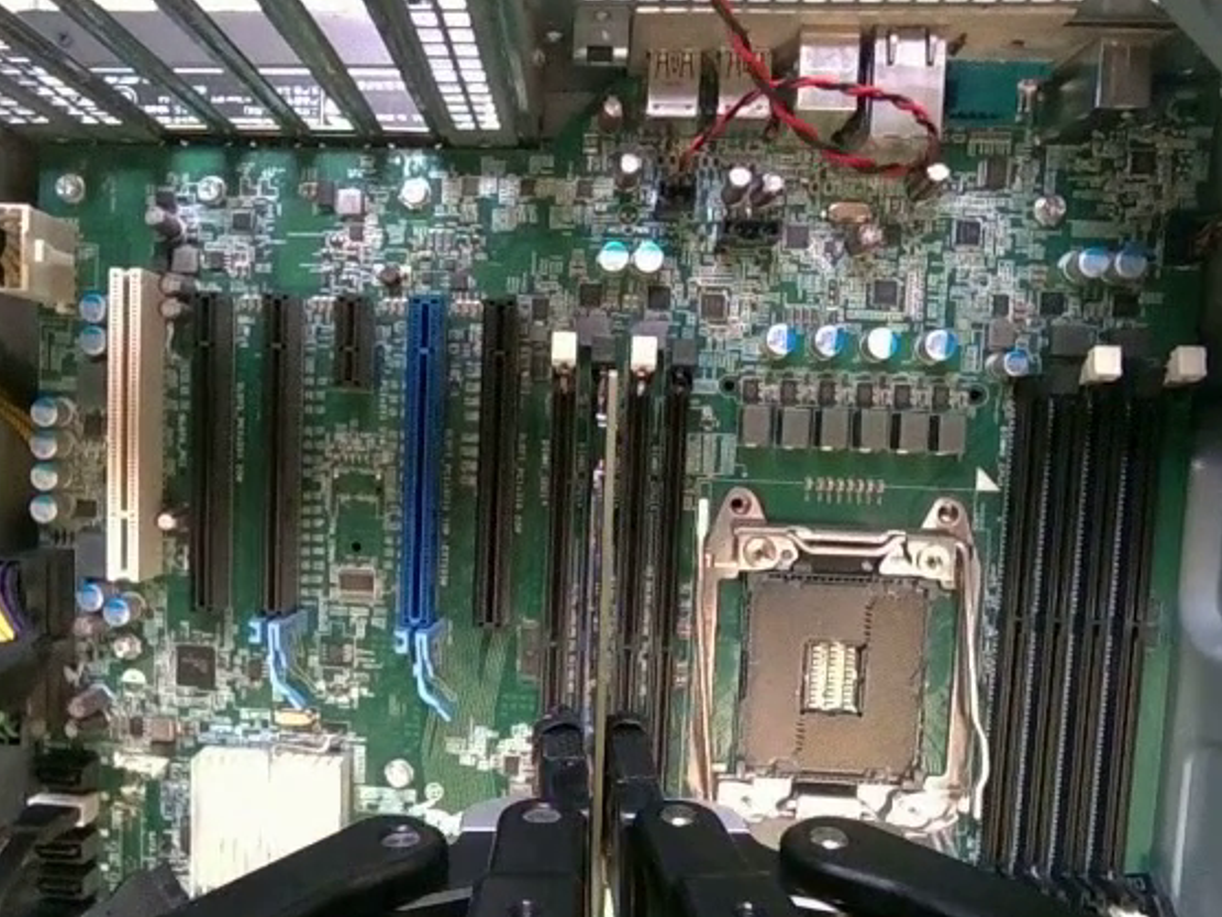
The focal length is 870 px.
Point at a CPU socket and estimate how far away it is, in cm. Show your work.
Location: (831, 667)
Endpoints: (697, 655), (976, 667)
Size in the image = √((976 − 697)² + (667 − 655)²) = 279 px
Physical size ≈ 7.6 cm
Distance from the camera = focal length × physical size ÷ size in the image = 870 × 7.6 ÷ 279 = 23.7 cm
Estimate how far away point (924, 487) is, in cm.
23.4
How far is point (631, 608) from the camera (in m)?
0.239
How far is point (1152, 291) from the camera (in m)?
0.227
